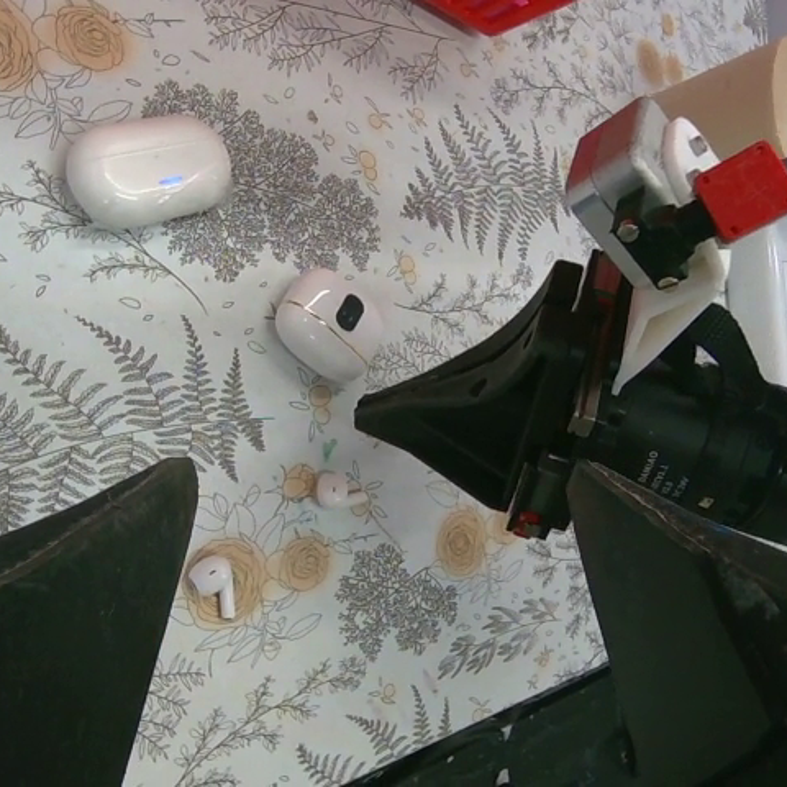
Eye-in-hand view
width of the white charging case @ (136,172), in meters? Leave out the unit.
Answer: 0.040
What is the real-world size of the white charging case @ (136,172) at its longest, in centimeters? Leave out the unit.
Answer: 6.5
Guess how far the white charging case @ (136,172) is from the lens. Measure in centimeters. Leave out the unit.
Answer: 24.8
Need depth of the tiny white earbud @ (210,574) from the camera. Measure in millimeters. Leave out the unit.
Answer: 274
